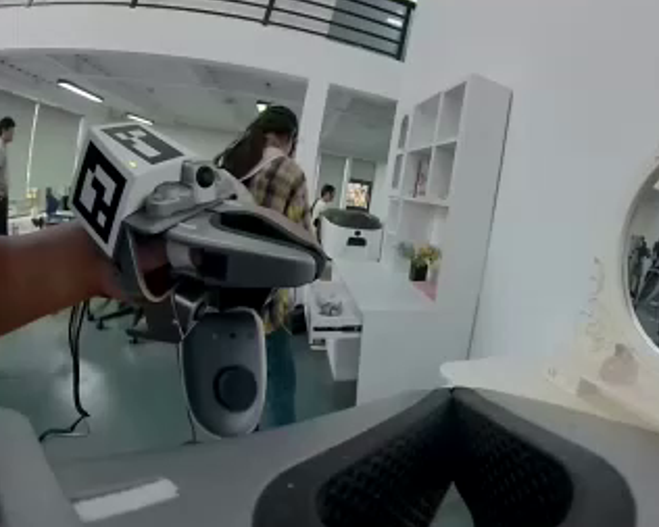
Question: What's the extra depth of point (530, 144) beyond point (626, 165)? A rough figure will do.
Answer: Approximately 48 cm.

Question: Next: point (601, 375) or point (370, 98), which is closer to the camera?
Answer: Point (601, 375).

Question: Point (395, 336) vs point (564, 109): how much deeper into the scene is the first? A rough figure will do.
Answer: Approximately 59 cm.

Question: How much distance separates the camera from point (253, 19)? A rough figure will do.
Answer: Approximately 302 cm.

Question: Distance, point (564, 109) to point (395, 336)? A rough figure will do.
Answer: Approximately 127 cm.

